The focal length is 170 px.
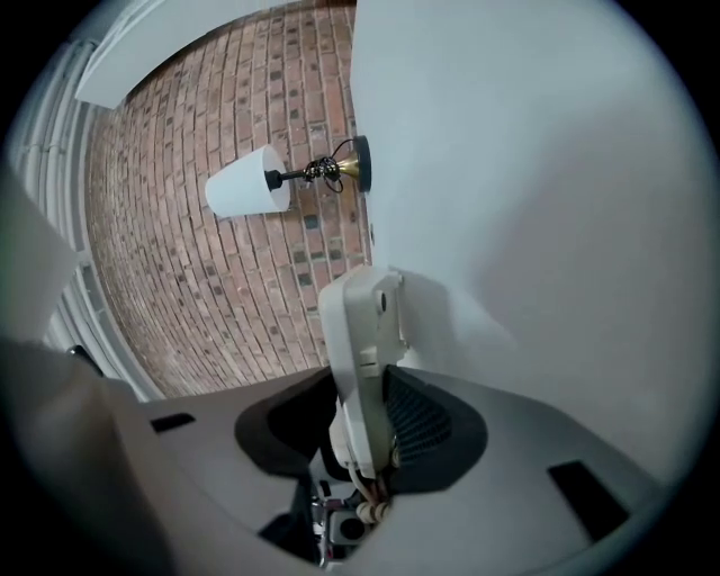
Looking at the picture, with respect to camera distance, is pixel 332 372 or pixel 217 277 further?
pixel 217 277

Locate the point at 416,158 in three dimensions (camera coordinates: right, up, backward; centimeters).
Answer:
(5.4, 12.0, -13.3)

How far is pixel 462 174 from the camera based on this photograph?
8.4 cm

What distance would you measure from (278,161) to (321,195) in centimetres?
15.0

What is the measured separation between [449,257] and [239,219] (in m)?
0.584

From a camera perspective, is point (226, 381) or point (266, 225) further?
point (226, 381)

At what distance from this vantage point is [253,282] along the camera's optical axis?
525mm

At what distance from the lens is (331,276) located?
0.542 metres

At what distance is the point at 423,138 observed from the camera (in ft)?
0.366

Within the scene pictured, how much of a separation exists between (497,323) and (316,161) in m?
0.424

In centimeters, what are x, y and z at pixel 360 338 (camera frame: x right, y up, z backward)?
(0.0, -2.9, -9.2)

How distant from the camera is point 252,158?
259mm

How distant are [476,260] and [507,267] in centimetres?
2.4

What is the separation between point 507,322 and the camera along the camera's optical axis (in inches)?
2.80

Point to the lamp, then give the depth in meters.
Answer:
[253, 186], 0.276 meters

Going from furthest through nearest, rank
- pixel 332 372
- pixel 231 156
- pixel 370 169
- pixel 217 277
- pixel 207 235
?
pixel 217 277
pixel 207 235
pixel 231 156
pixel 370 169
pixel 332 372

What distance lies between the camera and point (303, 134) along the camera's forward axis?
14.98 inches

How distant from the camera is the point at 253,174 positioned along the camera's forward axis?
0.264 meters
